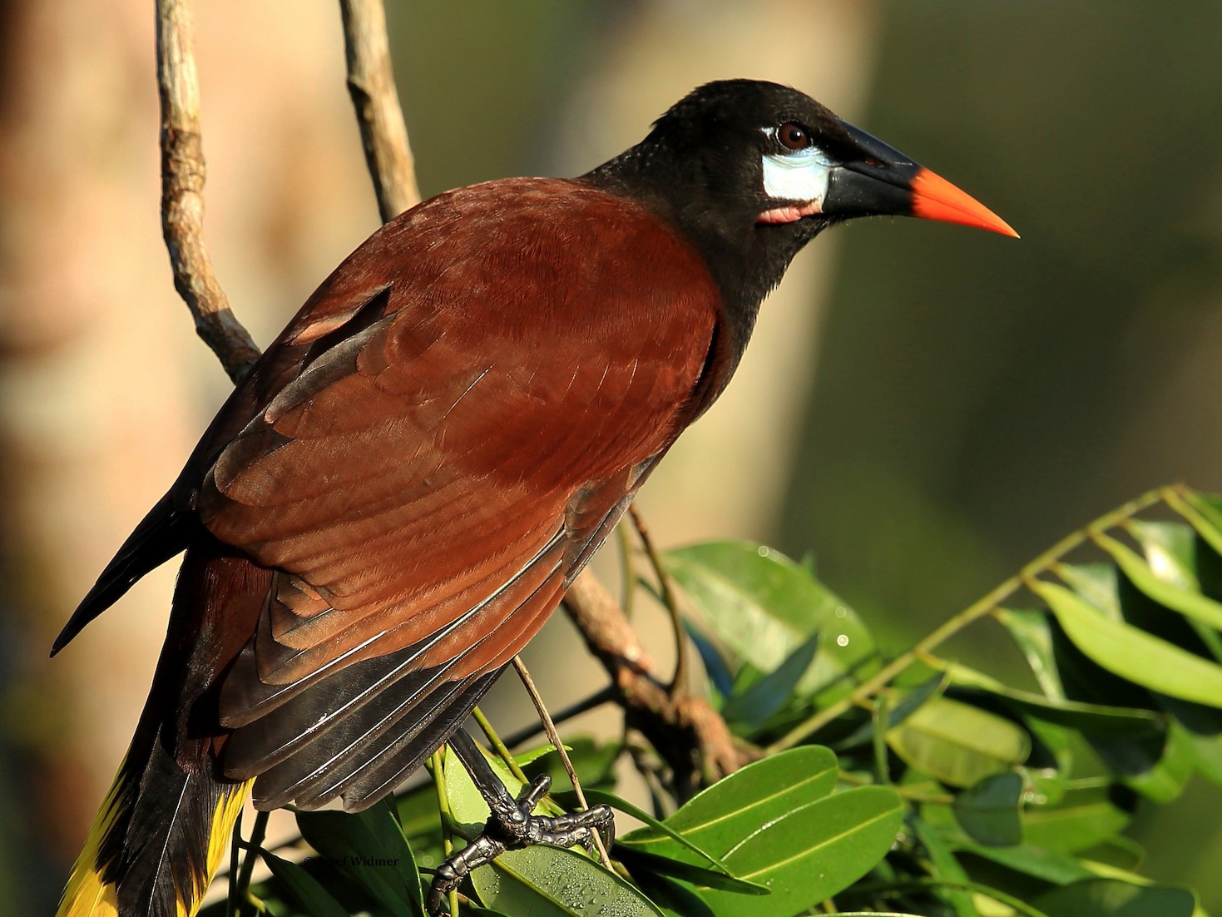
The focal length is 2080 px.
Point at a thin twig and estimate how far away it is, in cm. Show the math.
Location: (968, 617)
Endpoints: (770, 751), (1165, 488)
Apparent size = sqrt((1165 - 770)**2 + (751 - 488)**2) = 475 px
Actual size ~ 16.0 cm
Depth = focal length * actual size / apparent size = 2080 * 16.0 / 475 = 70.1 cm
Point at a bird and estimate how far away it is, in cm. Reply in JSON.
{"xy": [432, 492], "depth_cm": 64.2}
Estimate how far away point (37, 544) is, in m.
0.892
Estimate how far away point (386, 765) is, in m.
0.589
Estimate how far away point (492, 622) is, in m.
0.641
